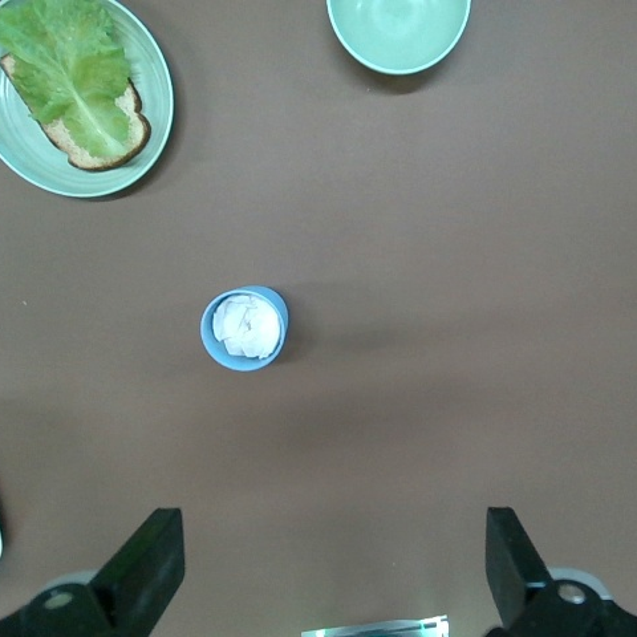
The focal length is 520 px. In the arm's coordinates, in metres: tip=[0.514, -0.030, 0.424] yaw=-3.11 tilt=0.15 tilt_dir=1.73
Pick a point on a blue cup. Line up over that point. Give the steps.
Blue cup: pixel (242, 364)
Where the gripper would land: (352, 291)
Error right in the picture ≈ -0.107 m
Error up in the picture ≈ -0.053 m
Picture right, in the arm's axes = (cos(yaw), sin(yaw)) = (cos(-3.11), sin(-3.11)) = (-1.000, -0.032)
Picture up, in the arm's axes = (-sin(yaw), cos(yaw)) = (0.032, -1.000)
Move = error right × picture right + error up × picture up = -0.107 × (-1.000, -0.032) + (-0.053) × (0.032, -1.000) = (0.105, 0.056) m
New position = tip + move = (0.514, -0.030) + (0.105, 0.056) = (0.619, 0.026) m
Length of the move = √(0.105² + 0.056²) = 0.119 m
Already lined up (within 0.02 m)? 0.119 ≥ 0.02, so no
